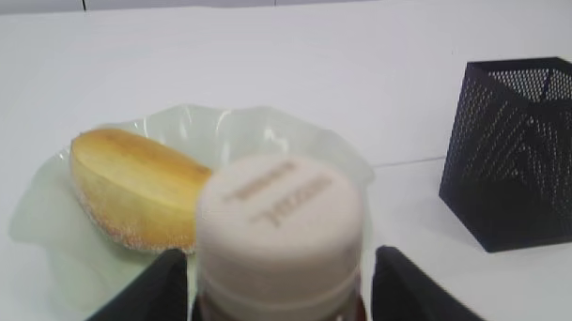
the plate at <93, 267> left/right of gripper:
Left.
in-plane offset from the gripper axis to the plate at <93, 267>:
11.2cm to the left / 9.1cm down.
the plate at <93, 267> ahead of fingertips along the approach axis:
14.0cm.
